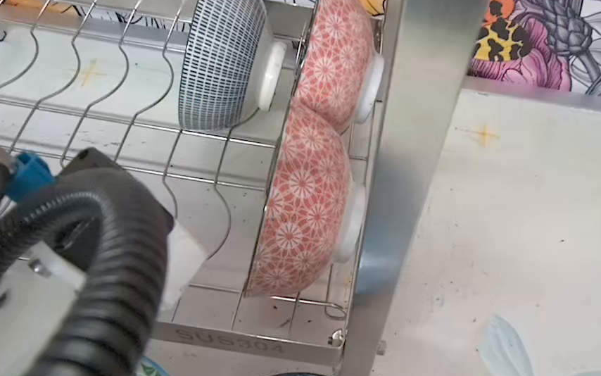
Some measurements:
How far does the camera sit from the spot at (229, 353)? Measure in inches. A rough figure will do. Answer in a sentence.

From the viewpoint of this photo, the spot at (229, 353) is 13 inches away.

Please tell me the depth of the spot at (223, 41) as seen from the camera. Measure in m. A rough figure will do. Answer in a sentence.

Seen from the camera, the spot at (223, 41) lies at a depth of 0.34 meters.

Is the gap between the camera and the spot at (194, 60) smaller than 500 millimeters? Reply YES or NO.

YES.

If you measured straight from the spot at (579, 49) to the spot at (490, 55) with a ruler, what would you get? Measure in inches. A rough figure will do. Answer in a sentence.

A string stretched from the spot at (579, 49) to the spot at (490, 55) would measure 3 inches.

